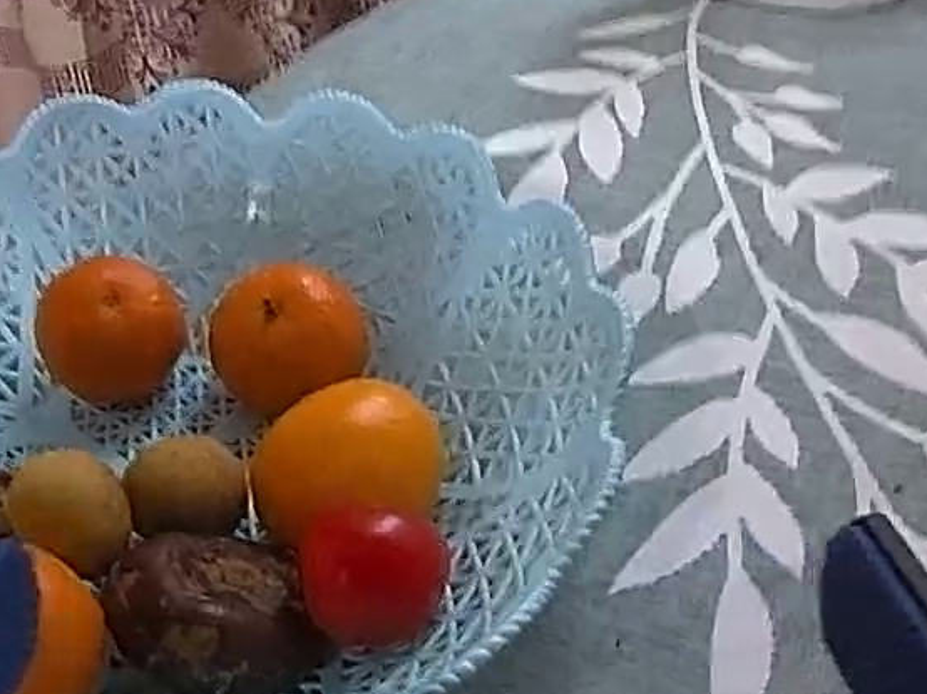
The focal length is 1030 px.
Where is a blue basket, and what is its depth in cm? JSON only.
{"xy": [522, 296], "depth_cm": 24.8}
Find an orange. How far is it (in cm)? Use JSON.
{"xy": [347, 455], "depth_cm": 20.7}
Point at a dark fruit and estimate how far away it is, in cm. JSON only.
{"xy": [213, 614], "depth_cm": 18.0}
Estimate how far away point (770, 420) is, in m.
0.245
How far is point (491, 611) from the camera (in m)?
0.165
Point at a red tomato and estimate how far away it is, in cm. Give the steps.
Pixel: (372, 576)
Edge pixels: (300, 590), (448, 563)
Size in pixels = √((448 − 300)² + (590 − 563)²) = 150 px
Real size ≈ 2.8 cm
Distance from the camera = focal length × real size ÷ size in pixels = 1030 × 2.8 ÷ 150 = 19.2 cm
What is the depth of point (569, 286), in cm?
23.5
